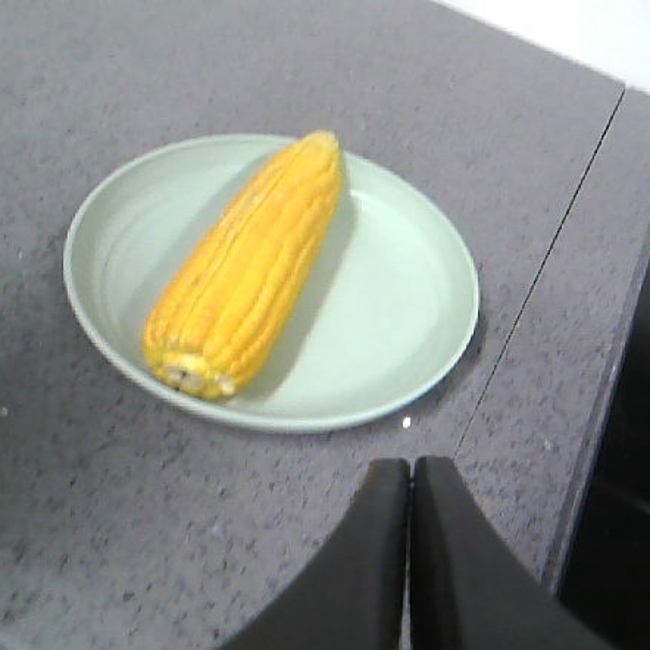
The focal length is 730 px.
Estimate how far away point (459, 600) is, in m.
0.08
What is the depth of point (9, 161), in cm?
37.1
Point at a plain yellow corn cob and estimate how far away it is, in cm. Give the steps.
Position in the image: (213, 327)
Endpoints: (209, 231), (299, 292)
Apparent size = sqrt((299 - 209)^2 + (292 - 231)^2) = 109 px
Actual size: about 4.8 cm
Depth = focal length * actual size / apparent size = 730 * 4.8 / 109 = 32.1 cm
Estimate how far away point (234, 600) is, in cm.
25.7
